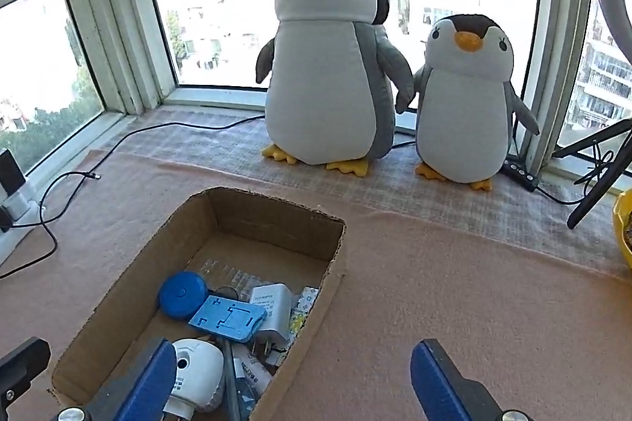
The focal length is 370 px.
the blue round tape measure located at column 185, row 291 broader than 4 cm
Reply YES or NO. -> YES
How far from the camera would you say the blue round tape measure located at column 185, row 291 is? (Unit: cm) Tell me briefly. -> Roughly 35.0 cm.
